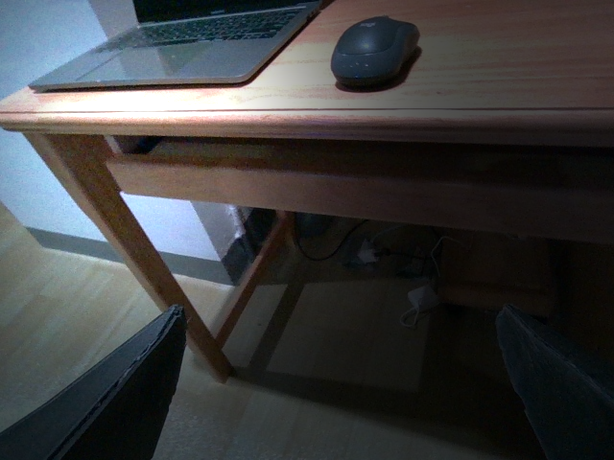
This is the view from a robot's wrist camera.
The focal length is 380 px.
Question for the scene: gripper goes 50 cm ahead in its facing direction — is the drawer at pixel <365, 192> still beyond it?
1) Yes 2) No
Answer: 2) No
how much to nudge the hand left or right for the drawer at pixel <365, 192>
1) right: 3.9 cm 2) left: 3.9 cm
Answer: 1) right: 3.9 cm
